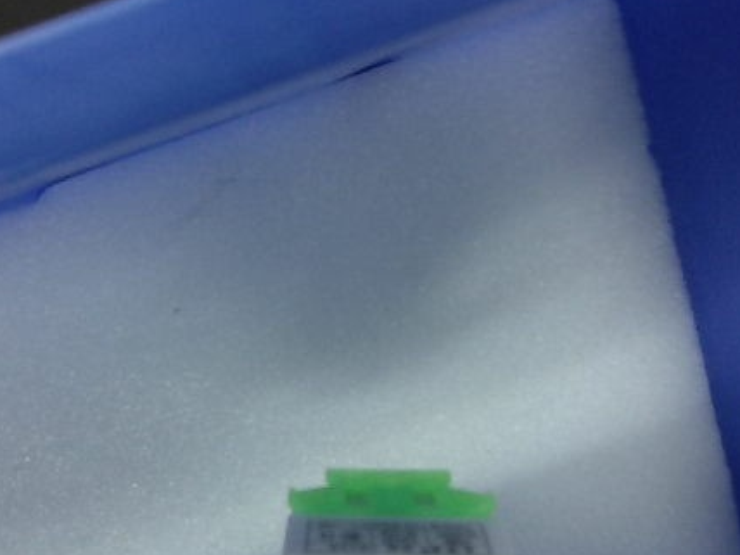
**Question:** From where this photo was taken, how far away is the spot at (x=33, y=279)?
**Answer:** 7.3 inches.

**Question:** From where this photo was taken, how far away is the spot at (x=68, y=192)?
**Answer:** 7.2 inches.

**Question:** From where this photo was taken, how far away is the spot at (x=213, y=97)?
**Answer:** 3.0 inches.

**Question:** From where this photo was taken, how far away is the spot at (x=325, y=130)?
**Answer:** 7.6 inches.

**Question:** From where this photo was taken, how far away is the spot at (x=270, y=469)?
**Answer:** 8.0 inches.

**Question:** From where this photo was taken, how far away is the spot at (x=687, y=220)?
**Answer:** 8.0 inches.

